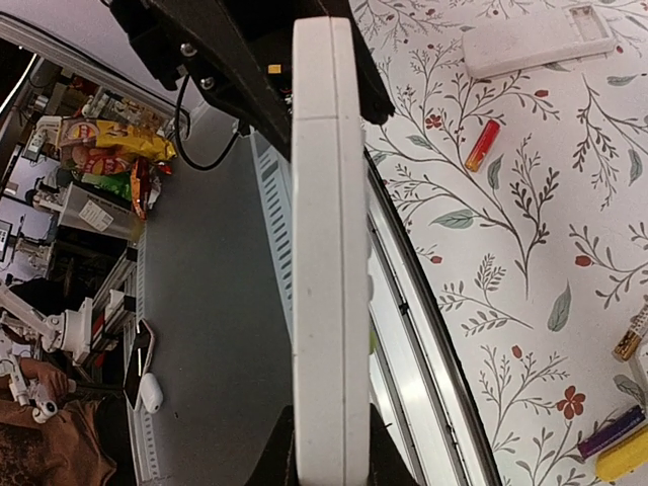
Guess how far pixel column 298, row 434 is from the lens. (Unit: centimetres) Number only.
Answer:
6.0
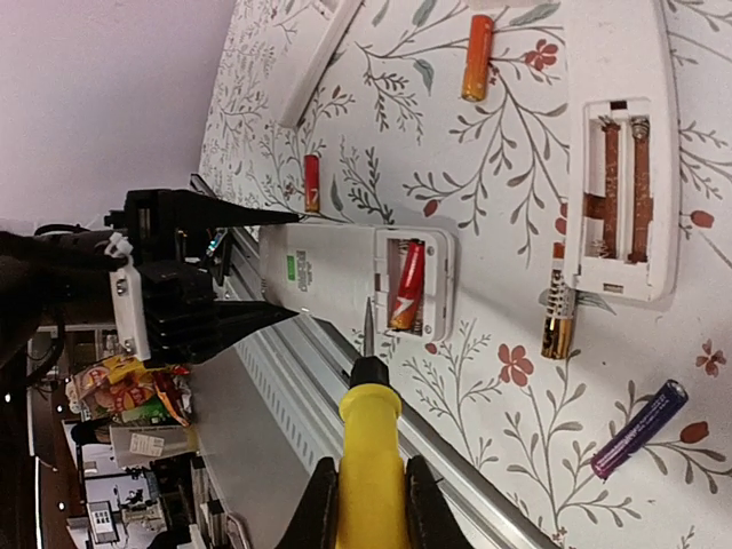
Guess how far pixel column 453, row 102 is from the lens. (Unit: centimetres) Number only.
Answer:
17.7
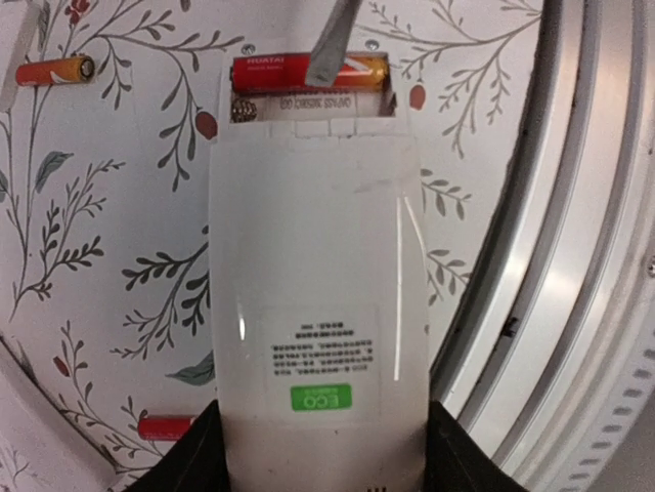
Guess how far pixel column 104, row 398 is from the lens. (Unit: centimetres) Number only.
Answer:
12.8
